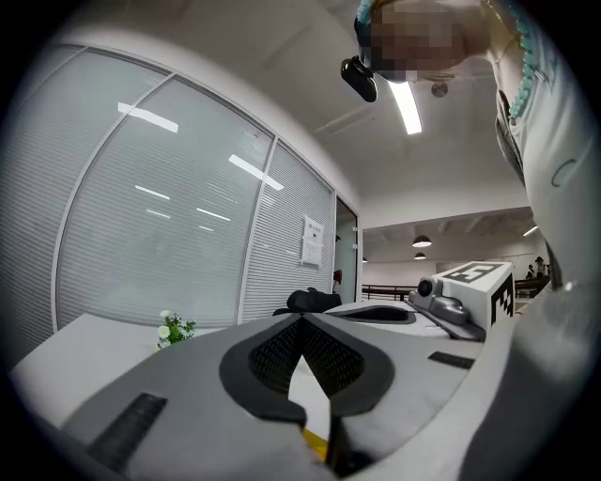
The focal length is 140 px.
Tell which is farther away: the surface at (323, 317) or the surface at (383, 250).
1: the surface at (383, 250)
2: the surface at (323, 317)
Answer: 1
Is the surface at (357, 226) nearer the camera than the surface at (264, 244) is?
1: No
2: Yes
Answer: 1
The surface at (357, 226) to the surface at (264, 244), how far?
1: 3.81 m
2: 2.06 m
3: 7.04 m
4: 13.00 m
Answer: 2
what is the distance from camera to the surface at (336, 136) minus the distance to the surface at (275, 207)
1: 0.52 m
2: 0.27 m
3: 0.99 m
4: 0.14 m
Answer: 3
